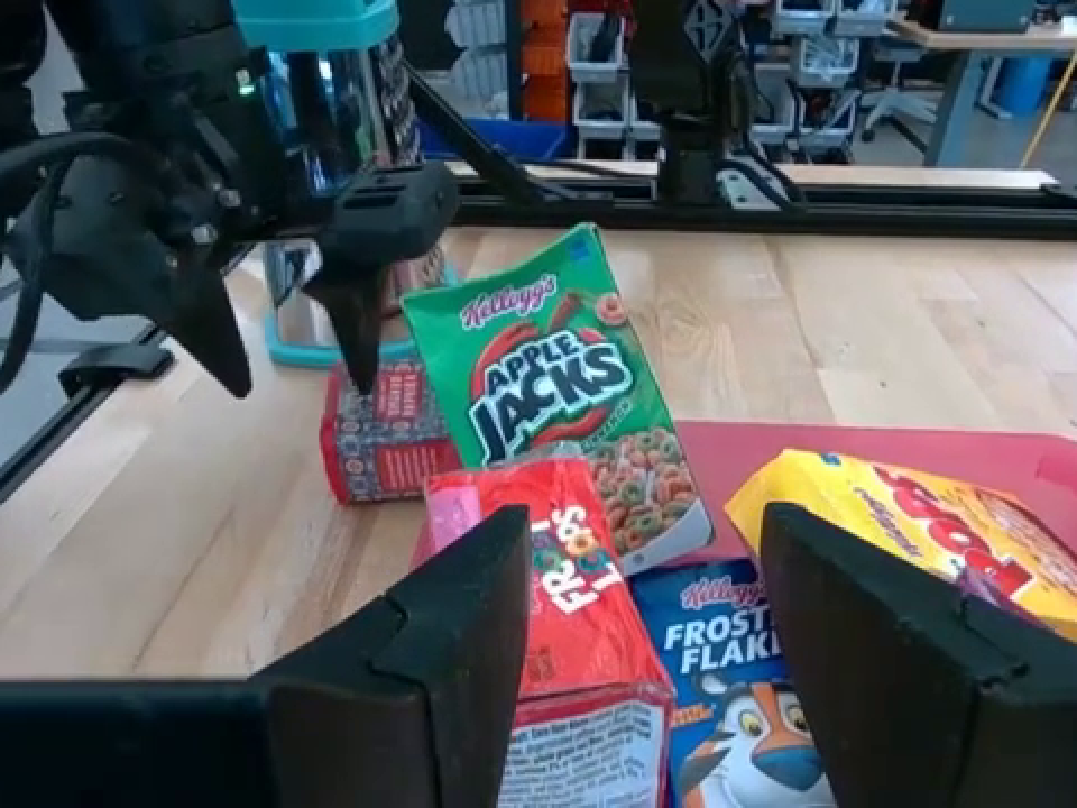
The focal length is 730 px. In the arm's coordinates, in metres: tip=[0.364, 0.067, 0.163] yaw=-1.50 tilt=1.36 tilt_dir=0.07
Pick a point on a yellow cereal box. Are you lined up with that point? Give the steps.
Yellow cereal box: pixel (954, 539)
Going straight down, the gripper lands at: (632, 767)
Error right in the image ≈ 0.111 m
Error up in the image ≈ 0.090 m
Image right, in the arm's axes = (cos(yaw), sin(yaw)) = (cos(-1.50), sin(-1.50)) = (0.071, -0.997)
Image up, in the arm's axes = (-sin(yaw), cos(yaw)) = (0.997, 0.071)
Move = error right * image right + error up * image up = 0.111 * (0.071, -0.997) + 0.090 * (0.997, 0.071) = (0.098, -0.104) m
New position = tip + move = (0.364, 0.067) + (0.098, -0.104) = (0.462, -0.037) m
Length of the move = sqrt(0.098^2 + (-0.104)^2) = 0.143 m
Lined up (within 0.02 m)? 0.143 >= 0.02, so no
